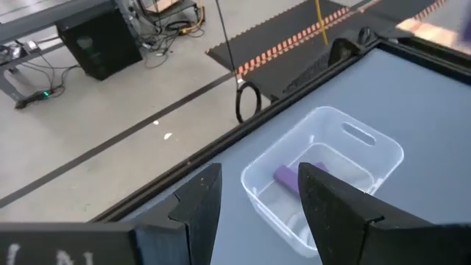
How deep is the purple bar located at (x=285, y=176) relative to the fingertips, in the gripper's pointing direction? It's 0.243 metres.
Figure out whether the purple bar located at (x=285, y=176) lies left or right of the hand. The purple bar located at (x=285, y=176)? right.
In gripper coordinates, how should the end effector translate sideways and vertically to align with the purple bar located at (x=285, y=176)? Move 0.066 metres to the right and 0.139 metres down.
